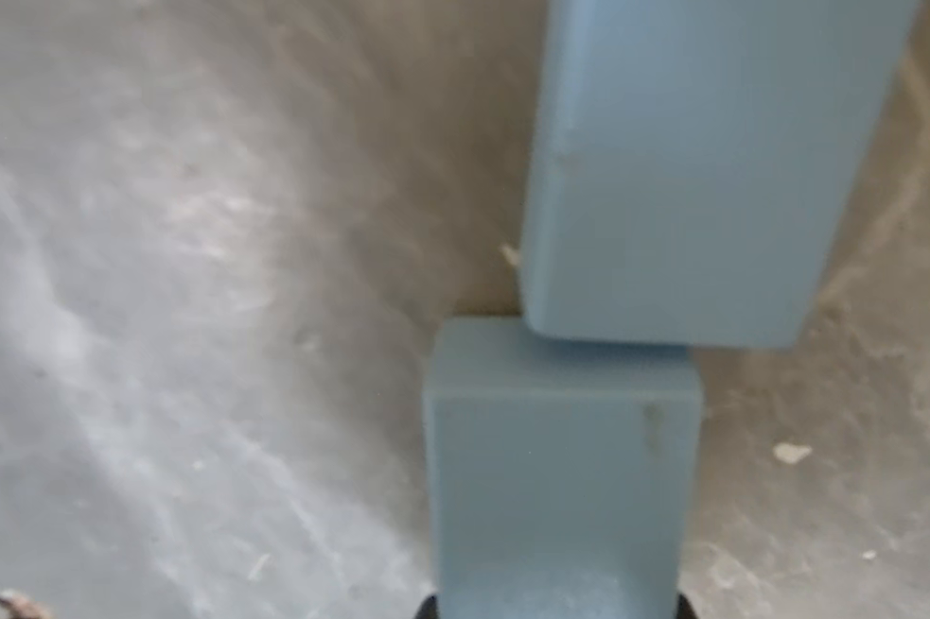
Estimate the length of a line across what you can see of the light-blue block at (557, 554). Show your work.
Real size ~ 2.9 cm
Edges: (434, 540), (677, 569)
Size in the image = sqrt((677 - 434)**2 + (569 - 540)**2) = 245 px
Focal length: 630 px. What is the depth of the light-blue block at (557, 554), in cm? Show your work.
Distance from the camera = focal length * real size / size in the image = 630 * 2.9 / 245 = 7.5 cm
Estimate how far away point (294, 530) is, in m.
0.092
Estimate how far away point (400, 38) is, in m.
0.062
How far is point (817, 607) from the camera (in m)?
0.116
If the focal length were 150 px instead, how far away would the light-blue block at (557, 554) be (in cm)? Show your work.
Distance from the camera = focal length * real size / size in the image = 150 * 2.9 / 245 = 1.8 cm
